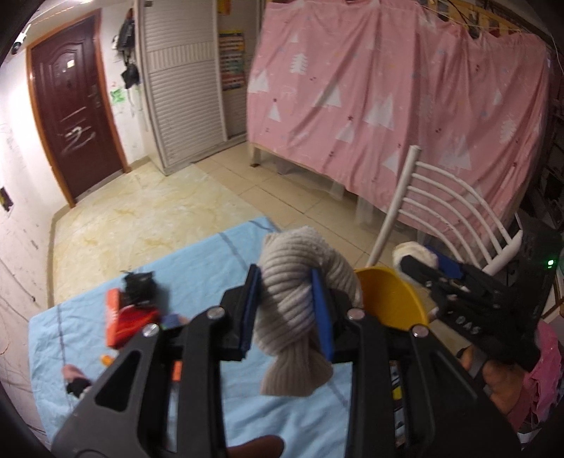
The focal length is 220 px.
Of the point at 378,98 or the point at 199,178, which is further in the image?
the point at 199,178

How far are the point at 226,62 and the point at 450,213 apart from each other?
2314mm

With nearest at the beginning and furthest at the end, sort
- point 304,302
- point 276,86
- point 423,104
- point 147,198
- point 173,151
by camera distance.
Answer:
1. point 304,302
2. point 423,104
3. point 276,86
4. point 147,198
5. point 173,151

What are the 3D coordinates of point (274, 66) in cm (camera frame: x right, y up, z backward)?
(-7.8, 115.0, -129.9)

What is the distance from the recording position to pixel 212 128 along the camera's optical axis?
6.682 feet

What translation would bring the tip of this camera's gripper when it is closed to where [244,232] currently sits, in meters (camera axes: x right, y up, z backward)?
(-0.068, 0.019, -0.227)

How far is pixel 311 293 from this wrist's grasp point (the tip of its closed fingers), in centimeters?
2.8

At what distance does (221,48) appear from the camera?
1569mm

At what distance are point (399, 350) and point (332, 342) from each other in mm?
26

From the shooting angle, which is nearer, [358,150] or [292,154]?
[358,150]

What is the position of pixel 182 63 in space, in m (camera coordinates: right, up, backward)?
(-0.909, 1.411, -1.380)

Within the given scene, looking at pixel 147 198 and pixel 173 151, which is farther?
pixel 173 151

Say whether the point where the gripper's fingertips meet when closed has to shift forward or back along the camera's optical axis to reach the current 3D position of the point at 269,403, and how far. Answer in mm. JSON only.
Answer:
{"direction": "forward", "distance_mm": 43}

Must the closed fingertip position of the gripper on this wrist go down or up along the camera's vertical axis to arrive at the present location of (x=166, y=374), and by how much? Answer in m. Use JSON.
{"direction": "down", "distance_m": 0.018}

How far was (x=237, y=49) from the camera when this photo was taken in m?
1.694

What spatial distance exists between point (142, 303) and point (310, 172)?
1784mm

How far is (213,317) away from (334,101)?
4.642 feet

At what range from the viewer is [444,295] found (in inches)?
5.11

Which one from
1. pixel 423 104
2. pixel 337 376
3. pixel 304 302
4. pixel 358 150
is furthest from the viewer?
pixel 358 150

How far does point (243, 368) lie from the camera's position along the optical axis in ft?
0.674

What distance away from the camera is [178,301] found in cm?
26.3

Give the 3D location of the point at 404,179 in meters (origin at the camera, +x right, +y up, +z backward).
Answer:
(0.306, 0.110, -0.493)

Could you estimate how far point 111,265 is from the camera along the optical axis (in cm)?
113.7

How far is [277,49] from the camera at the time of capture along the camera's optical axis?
121.6 cm

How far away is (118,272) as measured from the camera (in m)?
1.106

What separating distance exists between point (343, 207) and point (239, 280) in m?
1.405

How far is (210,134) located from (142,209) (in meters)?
1.040
